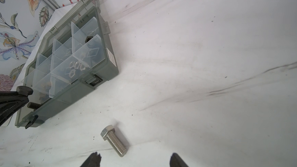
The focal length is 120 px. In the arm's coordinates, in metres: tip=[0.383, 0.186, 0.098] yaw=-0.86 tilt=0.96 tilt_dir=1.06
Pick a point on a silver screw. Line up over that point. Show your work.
Silver screw: pixel (114, 143)
Spot straight below the gripper: (158, 153)
Error right in the picture ≈ -0.066 m
Error up in the picture ≈ 0.014 m
Picture right, in the arm's axes = (cos(yaw), sin(yaw)) = (cos(-0.86), sin(-0.86)) = (0.652, -0.758)
Picture up, in the arm's axes = (-sin(yaw), cos(yaw)) = (0.758, 0.652)
Move = error right × picture right + error up × picture up = -0.066 × (0.652, -0.758) + 0.014 × (0.758, 0.652) = (-0.032, 0.059) m
Goal = tip + move = (0.383, 0.186) + (-0.032, 0.059) = (0.351, 0.245) m
Length of the move = √((-0.032)² + 0.059²) = 0.067 m
Lined up to begin with (within 0.02 m)? 0.067 ≥ 0.02, so no
